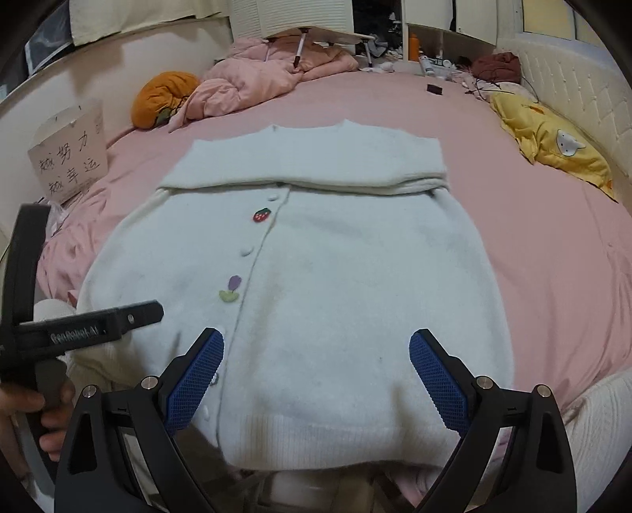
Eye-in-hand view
Operator: Distance from camera to the white fluffy cardigan @ [336, 276]: does it exceed 110mm?
Robot: yes
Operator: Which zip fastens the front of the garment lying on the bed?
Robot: The garment has buttons down its front rather than a zip.
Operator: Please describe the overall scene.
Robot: A garment is laid out on a bed, with its upper part folded over. Bedding, a yellow item and various small belongings lie around the far edges of the bed. Two black gripper jaws with blue textured pads are visible in the foreground, and a hand is visible at the left.
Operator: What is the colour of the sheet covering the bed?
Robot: Pink.
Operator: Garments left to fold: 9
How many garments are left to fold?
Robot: 9 garments.
Operator: Need the camera-distance difference: the spot at pixel [247, 101] minus the spot at pixel [141, 364]. I need it in mm. Leave out the unit.
Robot: 466
Operator: Find the real distance, not the image one, between the spot at pixel [371, 64] and the orange cushion @ [162, 99]. I need it in mm. Leave out the unit.
Robot: 1222
Operator: What is the true 3D distance from the white fluffy cardigan @ [336, 276] to the spot at pixel [410, 452], in mm? Leave out the unit.
Robot: 159
